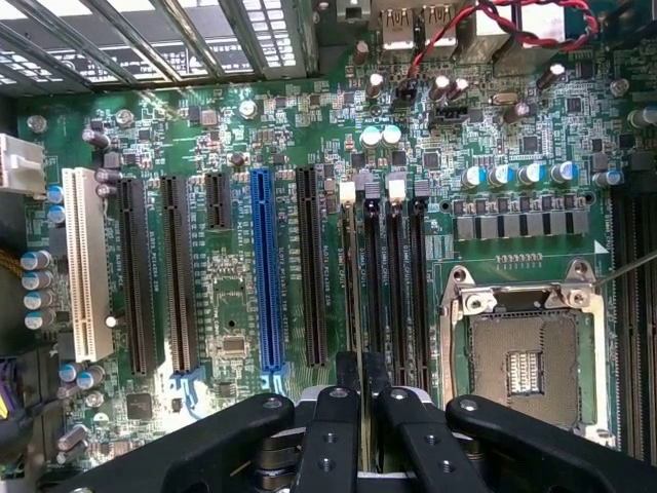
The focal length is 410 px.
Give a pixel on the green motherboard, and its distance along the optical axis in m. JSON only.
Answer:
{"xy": [227, 298], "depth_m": 0.192}

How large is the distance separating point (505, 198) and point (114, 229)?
18.5 cm

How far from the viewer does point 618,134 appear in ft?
0.609

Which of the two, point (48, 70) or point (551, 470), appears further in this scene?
point (48, 70)

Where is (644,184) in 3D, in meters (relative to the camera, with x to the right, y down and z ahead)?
(0.141, -0.030, 0.177)

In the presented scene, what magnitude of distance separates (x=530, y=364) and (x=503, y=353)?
14 millimetres

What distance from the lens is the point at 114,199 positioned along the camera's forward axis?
0.190 m

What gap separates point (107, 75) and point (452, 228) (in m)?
0.178

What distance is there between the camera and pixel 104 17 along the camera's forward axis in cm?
13.3

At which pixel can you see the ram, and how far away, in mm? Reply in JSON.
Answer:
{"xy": [351, 278], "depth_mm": 186}

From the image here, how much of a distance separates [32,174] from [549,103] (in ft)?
0.787

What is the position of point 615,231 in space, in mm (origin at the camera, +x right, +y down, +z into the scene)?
(134, -9, 186)

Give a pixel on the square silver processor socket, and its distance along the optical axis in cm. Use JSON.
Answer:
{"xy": [524, 350], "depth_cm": 18.8}

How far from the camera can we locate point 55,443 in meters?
0.188

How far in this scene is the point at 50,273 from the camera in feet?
0.625

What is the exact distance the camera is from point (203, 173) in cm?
19.0

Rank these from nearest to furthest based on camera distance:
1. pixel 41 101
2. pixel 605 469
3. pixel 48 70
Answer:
pixel 605 469, pixel 48 70, pixel 41 101

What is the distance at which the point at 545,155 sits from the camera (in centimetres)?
18.6

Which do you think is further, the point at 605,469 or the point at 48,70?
the point at 48,70

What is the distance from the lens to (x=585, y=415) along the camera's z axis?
0.617 ft
